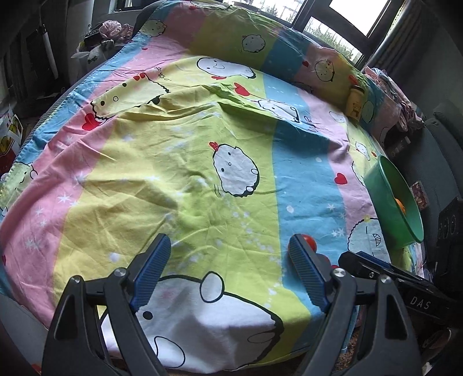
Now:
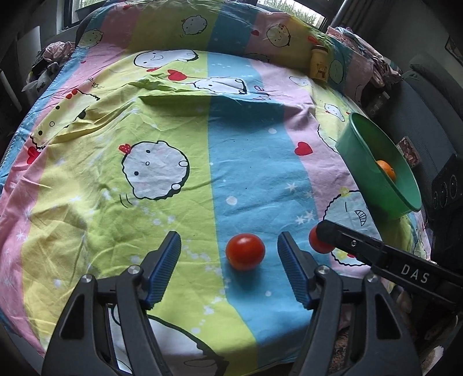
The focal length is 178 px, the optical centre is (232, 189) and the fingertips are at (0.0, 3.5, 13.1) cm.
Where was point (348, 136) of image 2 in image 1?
[374, 174]
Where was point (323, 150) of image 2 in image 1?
[354, 182]
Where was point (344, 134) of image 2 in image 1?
[371, 172]
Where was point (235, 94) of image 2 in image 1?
[292, 122]
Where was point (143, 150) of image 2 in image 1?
[226, 151]
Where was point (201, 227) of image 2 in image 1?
[268, 225]
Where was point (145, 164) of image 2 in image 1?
[228, 164]
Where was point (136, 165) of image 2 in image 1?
[222, 162]
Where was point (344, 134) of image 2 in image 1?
[371, 173]
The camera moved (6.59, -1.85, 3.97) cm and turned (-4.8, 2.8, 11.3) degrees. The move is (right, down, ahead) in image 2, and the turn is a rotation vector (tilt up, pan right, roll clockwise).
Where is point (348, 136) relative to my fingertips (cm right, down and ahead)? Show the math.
In image 1: (374, 174)
Lens distortion: too large to triangulate
Depth by eye ≈ 21.2 cm
Right of the camera ≈ 17.0 cm
Down from the camera ≈ -7.7 cm
Offset = (right, down, depth) − fingertips = (17.0, -7.7, 21.2) − (0.0, 3.5, 13.1) = (17.0, -11.2, 8.1) cm
If I closed now, would that point be between the fingertips? no
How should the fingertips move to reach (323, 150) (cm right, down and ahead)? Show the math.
In image 1: (354, 182)
Lens distortion: too large to triangulate
Depth by eye ≈ 22.9 cm
Right of the camera ≈ 13.2 cm
Down from the camera ≈ -5.7 cm
Offset = (right, down, depth) − fingertips = (13.2, -5.7, 22.9) − (0.0, 3.5, 13.1) = (13.2, -9.2, 9.8) cm
If I closed now, would that point be between the fingertips? no
